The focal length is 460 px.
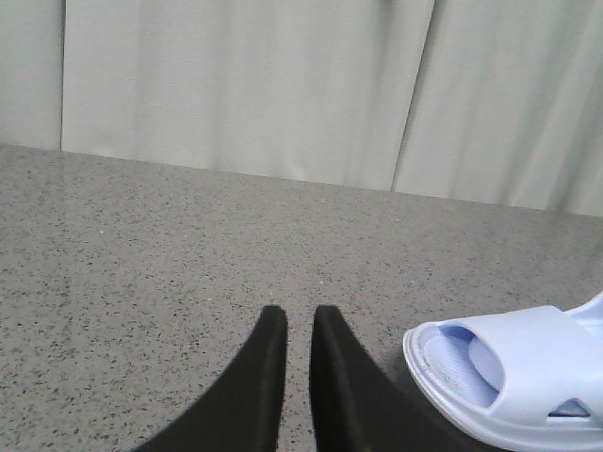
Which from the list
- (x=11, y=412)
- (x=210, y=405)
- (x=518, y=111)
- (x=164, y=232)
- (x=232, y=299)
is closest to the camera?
(x=210, y=405)

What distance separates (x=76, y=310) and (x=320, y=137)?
0.384 m

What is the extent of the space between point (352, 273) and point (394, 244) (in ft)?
0.312

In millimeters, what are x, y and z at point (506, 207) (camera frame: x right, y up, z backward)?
(304, 0, -696)

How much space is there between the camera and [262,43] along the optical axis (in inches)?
22.73

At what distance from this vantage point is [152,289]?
0.359 m

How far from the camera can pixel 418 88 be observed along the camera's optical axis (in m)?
0.615

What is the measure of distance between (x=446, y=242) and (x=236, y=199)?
0.249 metres

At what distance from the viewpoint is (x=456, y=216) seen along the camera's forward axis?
62.5 centimetres

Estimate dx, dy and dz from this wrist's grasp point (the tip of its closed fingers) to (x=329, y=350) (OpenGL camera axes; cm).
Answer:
(0.6, 0.6, 2.7)

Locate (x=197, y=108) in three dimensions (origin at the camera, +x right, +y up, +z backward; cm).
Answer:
(-13.0, 12.2, -57.6)

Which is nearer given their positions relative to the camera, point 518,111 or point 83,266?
point 83,266

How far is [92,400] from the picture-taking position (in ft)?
0.852

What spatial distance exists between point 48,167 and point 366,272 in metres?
0.368

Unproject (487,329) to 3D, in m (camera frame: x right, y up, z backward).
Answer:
(0.124, -0.081, -0.313)

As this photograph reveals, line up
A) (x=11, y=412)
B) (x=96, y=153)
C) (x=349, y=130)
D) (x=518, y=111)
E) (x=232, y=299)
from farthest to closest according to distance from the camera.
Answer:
(x=518, y=111), (x=349, y=130), (x=96, y=153), (x=232, y=299), (x=11, y=412)

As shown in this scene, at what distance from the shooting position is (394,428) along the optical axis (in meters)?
0.066

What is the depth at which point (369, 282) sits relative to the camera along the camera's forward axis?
16.88 inches

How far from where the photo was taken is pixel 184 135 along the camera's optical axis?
58.6cm

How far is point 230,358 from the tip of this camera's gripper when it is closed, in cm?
20.8

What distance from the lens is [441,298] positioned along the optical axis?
427 mm

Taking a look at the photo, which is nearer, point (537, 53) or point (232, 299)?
point (232, 299)

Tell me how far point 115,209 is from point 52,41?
212 mm

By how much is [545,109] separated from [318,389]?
0.683 meters

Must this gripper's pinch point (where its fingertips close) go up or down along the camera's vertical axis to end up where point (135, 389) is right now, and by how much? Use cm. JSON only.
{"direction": "down", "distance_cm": 7.3}

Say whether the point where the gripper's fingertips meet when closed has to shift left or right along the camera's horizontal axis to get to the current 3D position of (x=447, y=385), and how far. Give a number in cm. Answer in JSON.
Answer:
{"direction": "right", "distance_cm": 8.6}

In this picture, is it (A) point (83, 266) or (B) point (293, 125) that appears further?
(B) point (293, 125)
